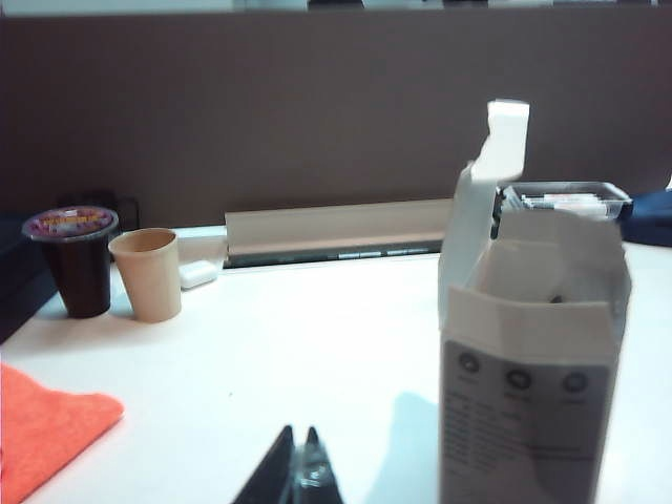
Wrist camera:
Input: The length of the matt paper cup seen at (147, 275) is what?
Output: Probably 4.5 in.
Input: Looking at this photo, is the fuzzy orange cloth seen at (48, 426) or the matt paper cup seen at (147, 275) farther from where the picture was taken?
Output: I think the matt paper cup.
